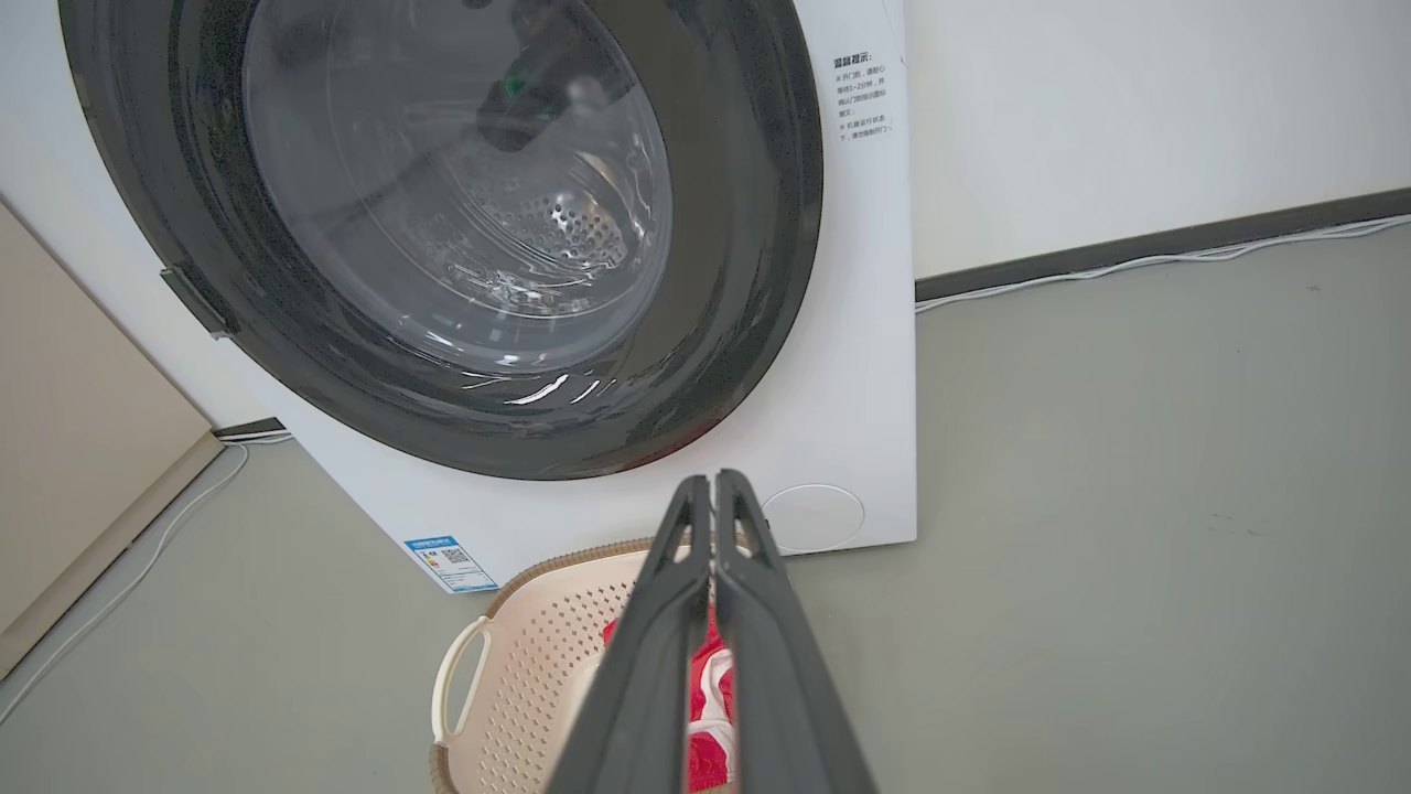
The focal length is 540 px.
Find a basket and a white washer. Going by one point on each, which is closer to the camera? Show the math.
Basket: at (551, 613), depth ≈ 58.5 cm
White washer: at (359, 147), depth ≈ 40.2 cm
Compare the depths: 40.2 < 58.5
Closer: white washer
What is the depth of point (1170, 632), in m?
0.493
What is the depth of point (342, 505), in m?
1.057
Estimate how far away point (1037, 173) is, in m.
0.906
